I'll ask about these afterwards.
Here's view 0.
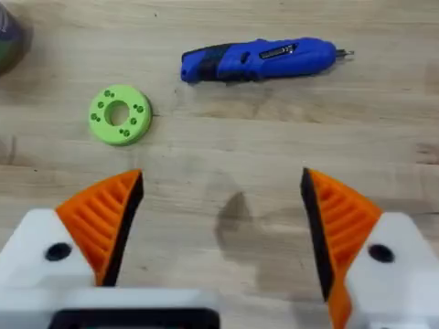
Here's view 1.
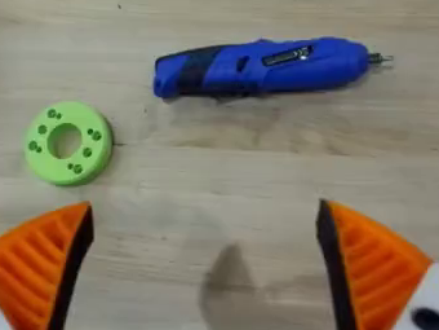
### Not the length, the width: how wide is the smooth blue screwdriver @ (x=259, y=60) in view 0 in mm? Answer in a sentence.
The span of the smooth blue screwdriver @ (x=259, y=60) in view 0 from edge to edge is 51 millimetres.

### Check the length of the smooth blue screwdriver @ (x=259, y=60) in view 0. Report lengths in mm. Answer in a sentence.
The real-world length of the smooth blue screwdriver @ (x=259, y=60) in view 0 comes to approximately 231 millimetres.

